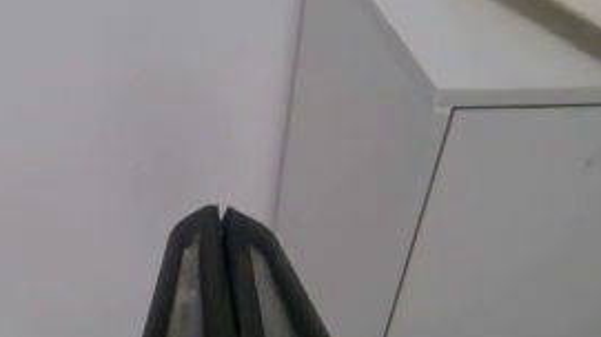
estimated depth of pixel <404, 60>	40 cm
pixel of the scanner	no scanner in view
pixel <553, 92> distance from lens	36 cm
range to the cabinet near <520, 300>	45 cm
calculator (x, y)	not found
